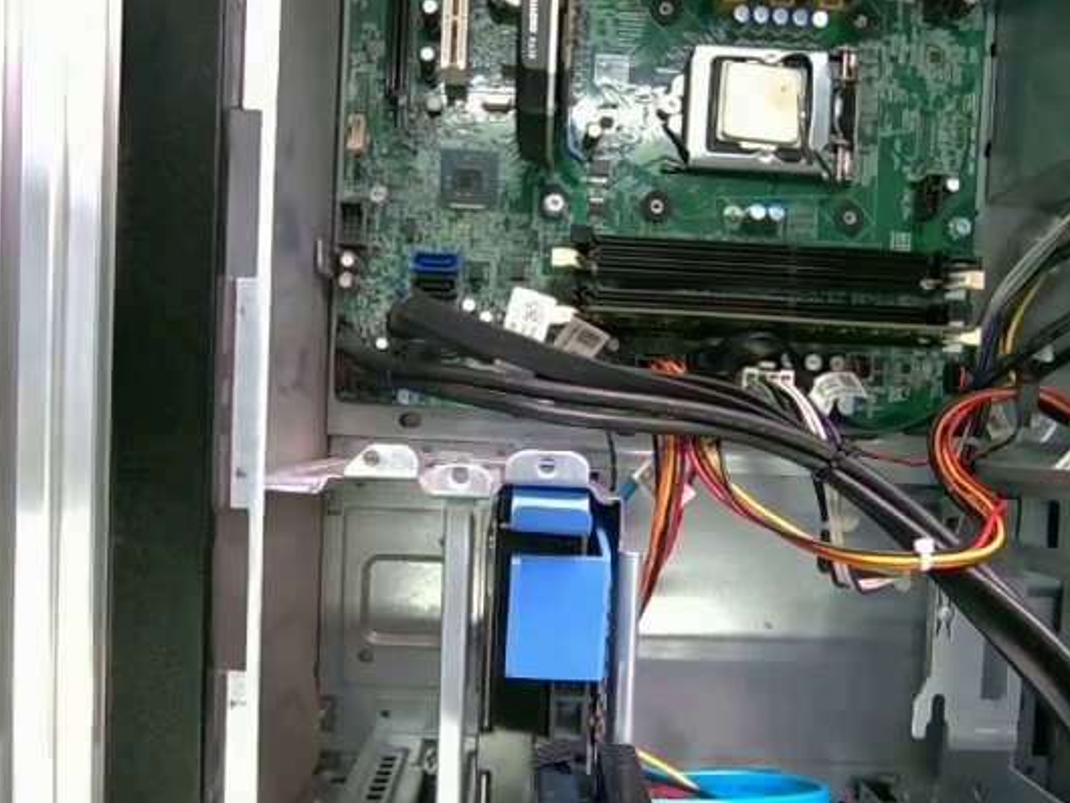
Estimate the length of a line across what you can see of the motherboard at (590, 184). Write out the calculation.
Real size ~ 24.5 cm
Endpoints: (340, 176), (976, 198)
Apparent size = sqrt((976 - 340)**2 + (198 - 176)**2) = 636 px
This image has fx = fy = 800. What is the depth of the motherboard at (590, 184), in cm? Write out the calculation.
Distance from the camera = focal length * real size / apparent size = 800 * 24.5 / 636 = 30.8 cm
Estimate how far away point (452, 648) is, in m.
0.169
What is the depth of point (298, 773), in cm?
27.0
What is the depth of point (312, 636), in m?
0.304
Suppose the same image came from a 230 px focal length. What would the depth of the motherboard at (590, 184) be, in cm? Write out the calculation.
Distance from the camera = focal length * real size / apparent size = 230 * 24.5 / 636 = 8.9 cm
